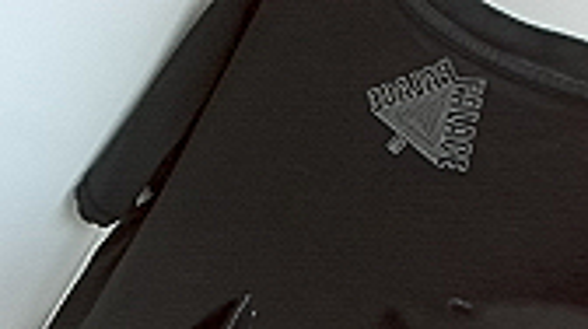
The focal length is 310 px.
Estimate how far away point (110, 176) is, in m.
0.319
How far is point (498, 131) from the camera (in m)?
0.176
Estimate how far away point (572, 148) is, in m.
0.163
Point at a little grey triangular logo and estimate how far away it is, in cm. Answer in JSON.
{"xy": [428, 113], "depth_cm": 19.4}
